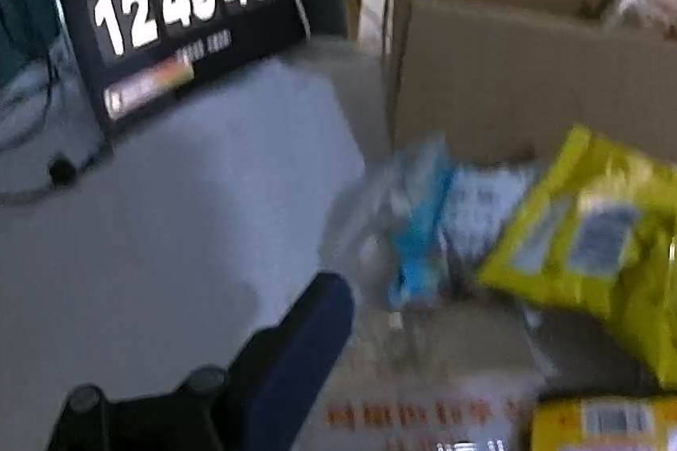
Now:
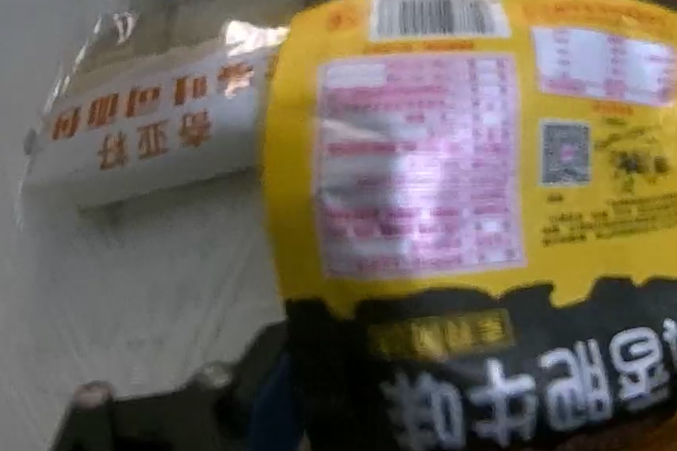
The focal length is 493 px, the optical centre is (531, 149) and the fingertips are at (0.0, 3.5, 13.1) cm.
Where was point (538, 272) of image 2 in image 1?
out of view
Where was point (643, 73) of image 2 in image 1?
out of view
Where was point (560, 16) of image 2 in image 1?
out of view
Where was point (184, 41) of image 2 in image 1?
[433, 372]
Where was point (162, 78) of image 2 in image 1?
[425, 402]
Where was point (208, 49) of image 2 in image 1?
[457, 388]
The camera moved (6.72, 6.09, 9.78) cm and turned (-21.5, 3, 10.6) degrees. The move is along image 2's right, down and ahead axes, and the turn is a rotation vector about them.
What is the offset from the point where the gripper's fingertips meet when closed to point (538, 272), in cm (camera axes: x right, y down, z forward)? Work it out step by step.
Match in image 1: out of view, so can't triangulate
Depth by eye ~ 9.4 cm
Right of the camera = (x - centre x) * depth / focal length = (538 - 531) * 9.4 / 493 = 0.1 cm
Down from the camera = (y - centre y) * depth / focal length = (272 - 149) * 9.4 / 493 = 2.3 cm
Offset = (right, down, depth) - fingertips = (0.1, 2.3, 9.4) - (0.0, 3.5, 13.1) = (0.1, -1.2, -3.7) cm
If I closed now, would that point be between the fingertips? no
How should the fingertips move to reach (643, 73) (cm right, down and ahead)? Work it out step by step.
Match in image 1: out of view, so can't triangulate
Depth by eye ~ 11.2 cm
Right of the camera = (x - centre x) * depth / focal length = (643 - 531) * 11.2 / 493 = 2.5 cm
Down from the camera = (y - centre y) * depth / focal length = (73 - 149) * 11.2 / 493 = -1.7 cm
Offset = (right, down, depth) - fingertips = (2.5, -1.7, 11.2) - (0.0, 3.5, 13.1) = (2.5, -5.2, -1.9) cm
If I closed now, would that point be between the fingertips? no
